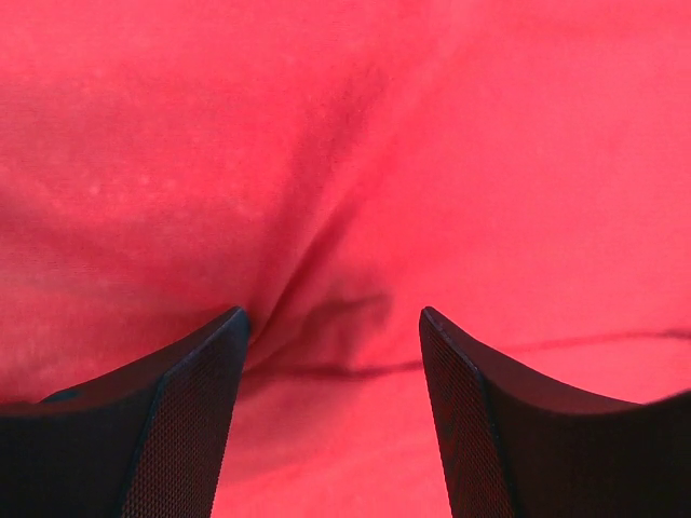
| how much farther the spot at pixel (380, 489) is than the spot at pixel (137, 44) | 7.5 centimeters |
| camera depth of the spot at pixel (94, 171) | 12.2 centimeters |
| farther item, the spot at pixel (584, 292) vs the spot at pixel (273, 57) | the spot at pixel (584, 292) |
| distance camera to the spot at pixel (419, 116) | 15.5 centimeters |
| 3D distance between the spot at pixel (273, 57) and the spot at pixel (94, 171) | 6.4 centimeters |
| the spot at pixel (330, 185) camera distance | 15.0 centimeters |
